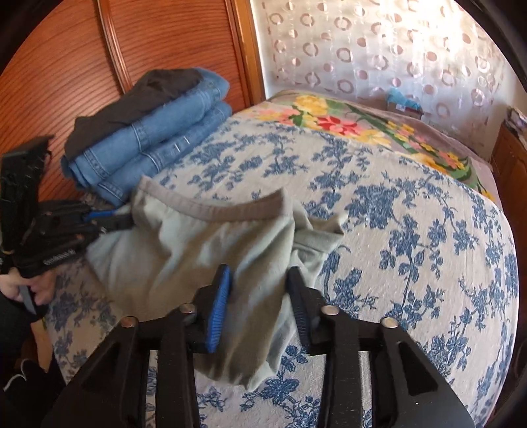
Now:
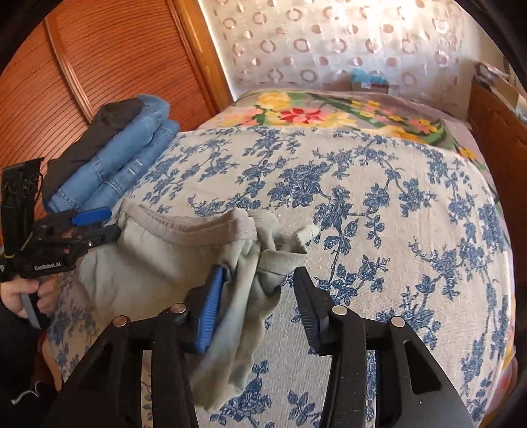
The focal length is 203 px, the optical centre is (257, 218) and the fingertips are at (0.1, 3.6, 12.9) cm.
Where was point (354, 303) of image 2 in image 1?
[419, 327]
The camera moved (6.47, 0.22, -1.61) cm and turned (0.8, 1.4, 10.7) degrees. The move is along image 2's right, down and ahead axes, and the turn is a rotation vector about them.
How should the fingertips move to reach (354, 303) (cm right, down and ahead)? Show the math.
In image 1: (419, 327)
Lens distortion: too large to triangulate
Depth ≈ 11.5 cm
Right of the camera ≈ 6.4 cm
Down from the camera ≈ 5.6 cm
From the fingertips = (right, down, depth) − fingertips = (6.4, 5.6, 11.5) − (0.1, 3.6, 12.9) = (6.3, 2.0, -1.4) cm
Between the fingers? no
